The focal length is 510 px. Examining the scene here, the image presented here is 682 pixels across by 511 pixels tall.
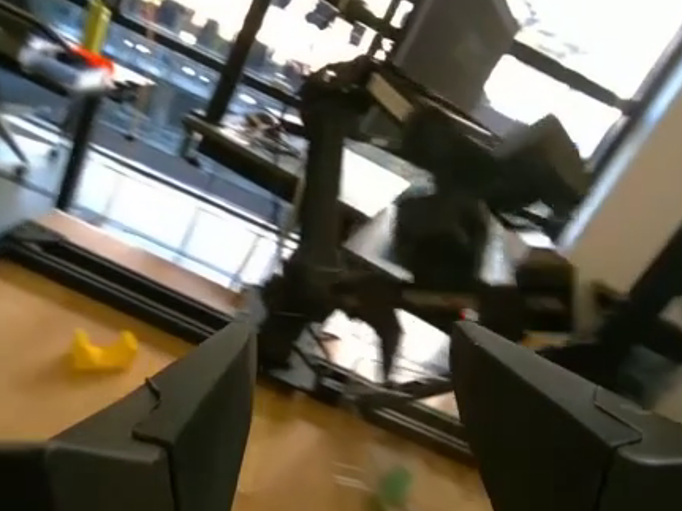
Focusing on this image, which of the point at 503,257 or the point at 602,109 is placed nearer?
the point at 503,257

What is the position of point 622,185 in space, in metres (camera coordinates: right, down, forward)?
(1.601, -0.398, 3.024)

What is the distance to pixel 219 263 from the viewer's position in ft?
8.676

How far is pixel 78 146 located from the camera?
205.1 cm

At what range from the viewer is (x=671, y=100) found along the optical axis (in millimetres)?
2884

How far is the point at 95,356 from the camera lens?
53.1 centimetres

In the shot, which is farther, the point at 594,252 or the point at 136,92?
the point at 594,252

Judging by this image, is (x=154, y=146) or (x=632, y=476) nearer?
(x=632, y=476)

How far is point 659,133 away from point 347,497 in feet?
10.118

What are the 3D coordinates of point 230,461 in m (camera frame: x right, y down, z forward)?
(-0.018, 0.034, 0.083)

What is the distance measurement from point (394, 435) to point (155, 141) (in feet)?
9.995

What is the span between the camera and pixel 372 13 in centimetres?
108.8

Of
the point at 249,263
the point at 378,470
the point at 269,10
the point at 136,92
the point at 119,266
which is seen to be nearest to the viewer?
the point at 378,470

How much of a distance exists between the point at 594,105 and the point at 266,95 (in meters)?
1.969

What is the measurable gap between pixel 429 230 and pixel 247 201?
2.983 meters

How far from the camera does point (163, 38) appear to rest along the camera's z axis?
3.068 metres

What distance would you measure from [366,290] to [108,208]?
98.75 inches

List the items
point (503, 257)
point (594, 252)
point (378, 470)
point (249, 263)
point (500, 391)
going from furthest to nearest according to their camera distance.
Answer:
1. point (594, 252)
2. point (249, 263)
3. point (378, 470)
4. point (503, 257)
5. point (500, 391)

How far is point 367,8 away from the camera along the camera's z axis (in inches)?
42.83

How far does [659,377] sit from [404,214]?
11.101 feet

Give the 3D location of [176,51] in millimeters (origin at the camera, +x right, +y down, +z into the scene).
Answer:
(-1021, -1263, 3090)

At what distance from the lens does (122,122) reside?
2833 mm

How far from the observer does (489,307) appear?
398mm
